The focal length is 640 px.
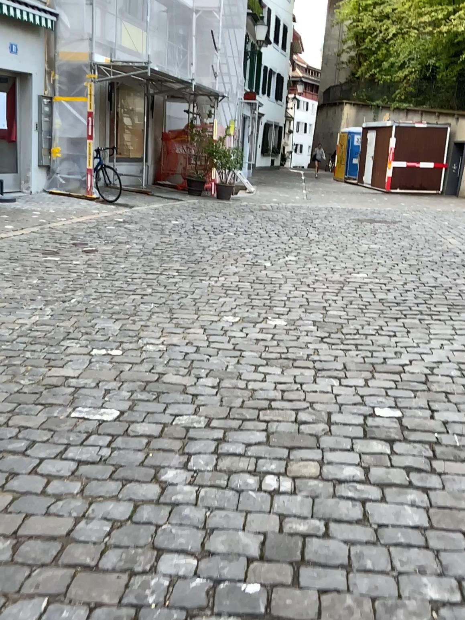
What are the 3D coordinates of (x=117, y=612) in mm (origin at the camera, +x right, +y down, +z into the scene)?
(-321, 845, 1773)

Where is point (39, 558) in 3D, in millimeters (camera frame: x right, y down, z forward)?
(-610, 785, 2010)

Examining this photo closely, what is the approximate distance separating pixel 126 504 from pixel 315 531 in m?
0.69

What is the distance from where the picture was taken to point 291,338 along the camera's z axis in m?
4.22

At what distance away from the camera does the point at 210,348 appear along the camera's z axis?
4.01 meters

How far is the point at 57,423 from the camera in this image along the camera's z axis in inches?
116

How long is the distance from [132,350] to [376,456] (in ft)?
5.84

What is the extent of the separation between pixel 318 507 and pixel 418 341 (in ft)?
7.05

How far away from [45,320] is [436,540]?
3184 millimetres

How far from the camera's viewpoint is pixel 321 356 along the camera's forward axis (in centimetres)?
389

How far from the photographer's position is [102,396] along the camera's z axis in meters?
3.25

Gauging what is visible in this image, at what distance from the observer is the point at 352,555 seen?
6.67ft

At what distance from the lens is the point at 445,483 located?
8.11 ft

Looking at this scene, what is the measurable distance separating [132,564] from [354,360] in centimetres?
220

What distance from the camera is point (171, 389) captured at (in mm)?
3346

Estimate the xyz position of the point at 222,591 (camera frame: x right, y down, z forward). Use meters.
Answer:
(-0.03, 0.83, 1.86)

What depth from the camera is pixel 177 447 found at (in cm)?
273
